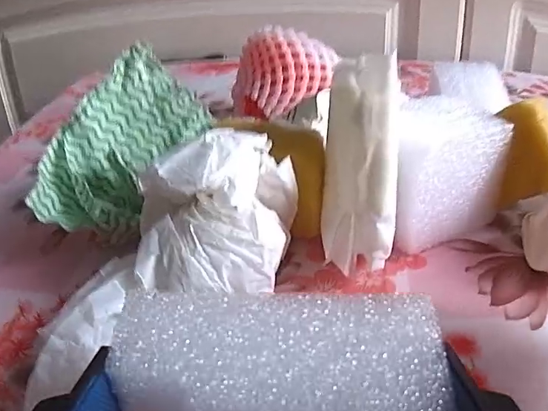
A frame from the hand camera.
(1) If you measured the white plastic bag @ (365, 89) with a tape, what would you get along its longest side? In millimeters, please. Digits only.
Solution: 89
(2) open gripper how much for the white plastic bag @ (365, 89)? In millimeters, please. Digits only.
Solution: 30
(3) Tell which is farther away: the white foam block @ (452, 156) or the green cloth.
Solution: green cloth
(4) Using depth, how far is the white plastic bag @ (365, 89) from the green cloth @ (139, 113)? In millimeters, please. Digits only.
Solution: 137
